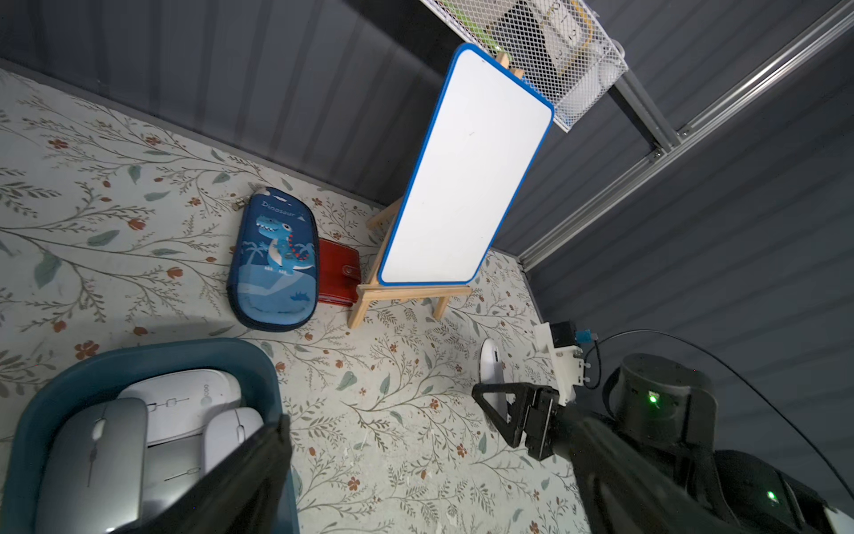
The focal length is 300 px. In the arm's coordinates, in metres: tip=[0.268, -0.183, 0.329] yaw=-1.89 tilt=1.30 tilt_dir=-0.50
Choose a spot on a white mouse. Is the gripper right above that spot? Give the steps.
White mouse: pixel (489, 365)
Going straight down, the gripper lands at: (242, 532)
Offset right in the picture ≈ 0.211 m
Offset up in the picture ≈ 0.157 m
Picture right, in the arm's axes = (cos(yaw), sin(yaw)) = (cos(-1.89), sin(-1.89)) = (-0.314, -0.949)
Picture up, in the arm's axes = (-sin(yaw), cos(yaw)) = (0.949, -0.314)
Move = offset right · picture right + offset up · picture up = 0.211 · (-0.314, -0.949) + 0.157 · (0.949, -0.314) = (0.083, -0.250) m
Target = tip + move = (0.268, -0.183) + (0.083, -0.250) = (0.351, -0.433) m
Distance to move = √(0.083² + (-0.250)²) = 0.263 m
Lined up (within 0.02 m)? 0.263 ≥ 0.02, so no
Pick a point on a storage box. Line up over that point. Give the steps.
Storage box: pixel (138, 358)
Going straight down, the gripper lands at: (242, 532)
Offset right in the picture ≈ -0.135 m
Offset up in the picture ≈ 0.100 m
Picture right, in the arm's axes = (cos(yaw), sin(yaw)) = (cos(-1.89), sin(-1.89)) = (-0.314, -0.949)
Picture up, in the arm's axes = (-sin(yaw), cos(yaw)) = (0.949, -0.314)
Move = offset right · picture right + offset up · picture up = -0.135 · (-0.314, -0.949) + 0.100 · (0.949, -0.314) = (0.137, 0.097) m
Target = tip + move = (0.268, -0.183) + (0.137, 0.097) = (0.405, -0.086) m
Distance to move = √(0.137² + 0.097²) = 0.168 m
Already lined up (within 0.02 m)? 0.168 ≥ 0.02, so no
